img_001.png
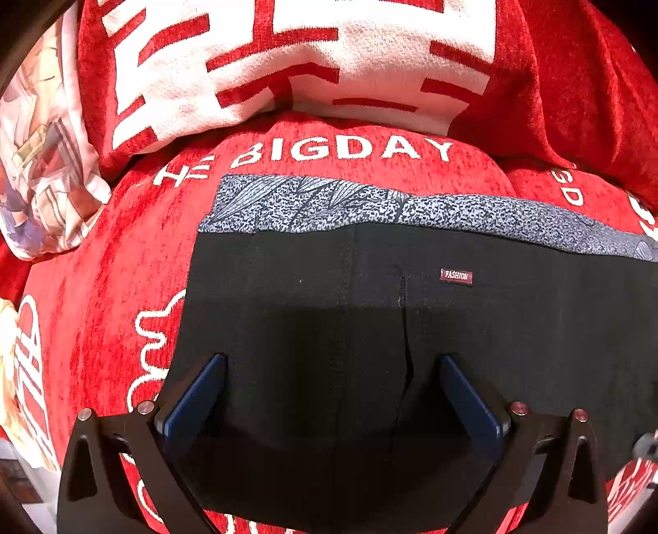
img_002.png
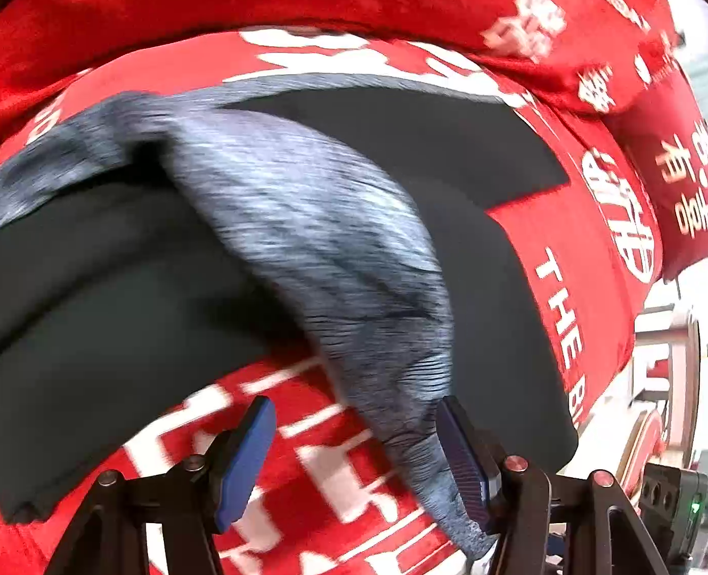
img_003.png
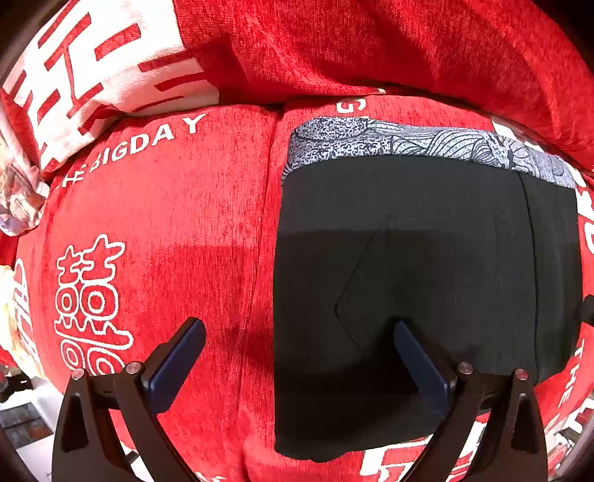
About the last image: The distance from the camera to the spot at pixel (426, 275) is ten centimetres.
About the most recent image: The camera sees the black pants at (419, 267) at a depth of ten centimetres.
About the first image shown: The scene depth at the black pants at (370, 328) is eleven centimetres.
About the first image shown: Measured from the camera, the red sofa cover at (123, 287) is fourteen centimetres away.
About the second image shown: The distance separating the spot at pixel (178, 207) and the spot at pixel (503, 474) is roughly seventeen centimetres.
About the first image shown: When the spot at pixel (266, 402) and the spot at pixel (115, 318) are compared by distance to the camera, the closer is the spot at pixel (266, 402).
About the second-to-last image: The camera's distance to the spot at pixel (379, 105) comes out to twenty-one centimetres.
